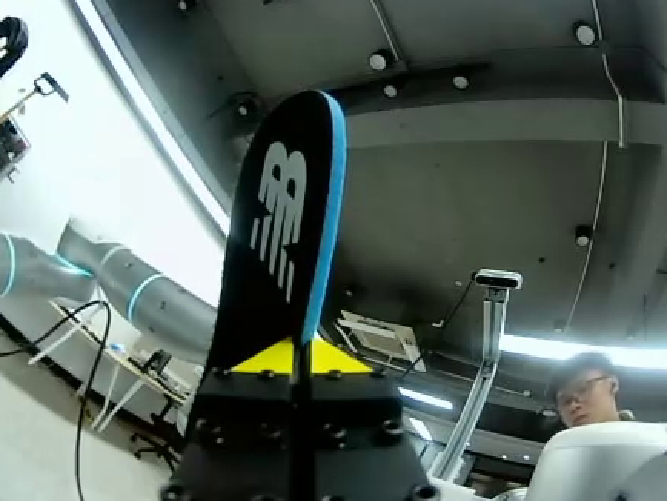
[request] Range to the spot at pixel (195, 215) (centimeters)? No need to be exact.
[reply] Estimated at 323 centimeters.
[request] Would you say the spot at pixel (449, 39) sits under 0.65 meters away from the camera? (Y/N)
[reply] N
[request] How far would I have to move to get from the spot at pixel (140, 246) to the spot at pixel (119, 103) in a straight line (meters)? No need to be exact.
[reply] Approximately 1.43 meters.
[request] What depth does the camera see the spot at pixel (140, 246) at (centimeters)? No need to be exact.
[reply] 274 centimeters or so.
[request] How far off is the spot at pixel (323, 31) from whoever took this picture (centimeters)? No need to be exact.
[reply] I'd estimate 199 centimeters.
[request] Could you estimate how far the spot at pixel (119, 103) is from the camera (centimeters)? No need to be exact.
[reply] Maybe 235 centimeters.
